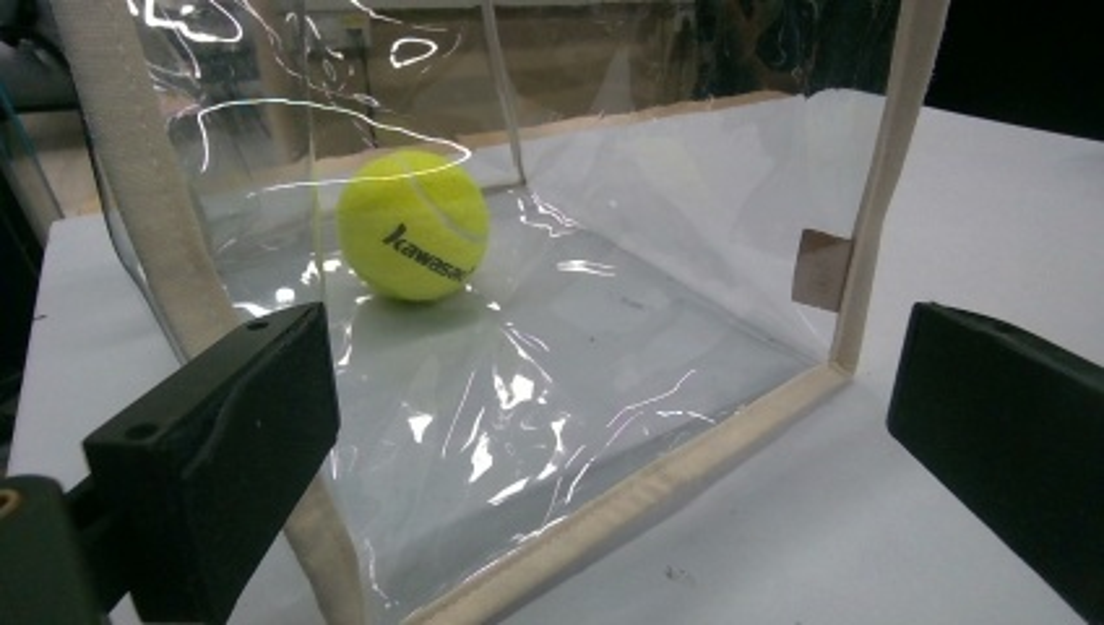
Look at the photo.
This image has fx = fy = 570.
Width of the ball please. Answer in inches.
About 2.5 inches.
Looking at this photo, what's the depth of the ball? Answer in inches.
About 9.2 inches.
